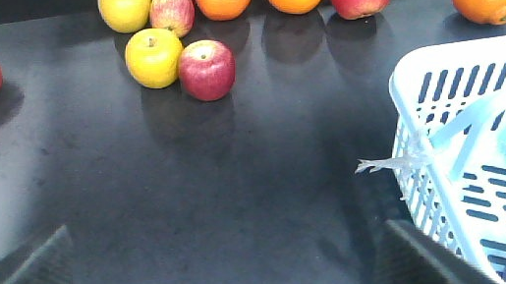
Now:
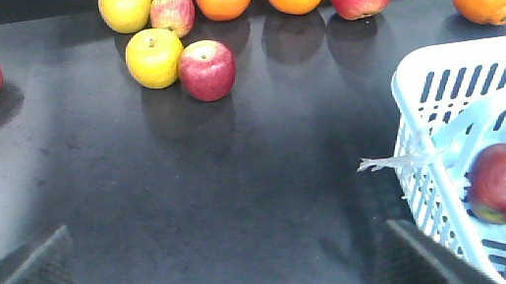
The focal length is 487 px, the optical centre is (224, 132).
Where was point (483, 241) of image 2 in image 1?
[482, 241]
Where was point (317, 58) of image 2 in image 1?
[317, 58]
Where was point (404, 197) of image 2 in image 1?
[402, 197]
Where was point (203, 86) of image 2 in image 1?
[203, 86]
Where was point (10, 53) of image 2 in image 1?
[9, 53]
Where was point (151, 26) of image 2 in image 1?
[151, 25]
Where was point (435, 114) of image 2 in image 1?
[433, 114]
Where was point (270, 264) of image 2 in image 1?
[270, 264]
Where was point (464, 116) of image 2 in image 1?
[462, 116]
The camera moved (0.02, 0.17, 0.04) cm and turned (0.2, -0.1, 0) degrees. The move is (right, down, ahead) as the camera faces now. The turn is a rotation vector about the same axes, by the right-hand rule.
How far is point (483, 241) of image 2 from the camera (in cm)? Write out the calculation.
In image 1: (482, 241)
Lens distortion: small
Without the rotation = (482, 241) rotated by (-0.2, 0.1, 0) degrees = (483, 243)
Parallax in y = 243 − 241 = 2 px, too small to triangulate
Depth ≈ 50.1 cm
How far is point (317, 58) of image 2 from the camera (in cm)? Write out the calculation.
In image 1: (317, 58)
Lens distortion: small
Without the rotation = (317, 58) rotated by (-0.2, 0.1, 0) degrees = (318, 60)
Parallax in y = 60 − 58 = 2 px, too small to triangulate
Depth ≈ 68.9 cm
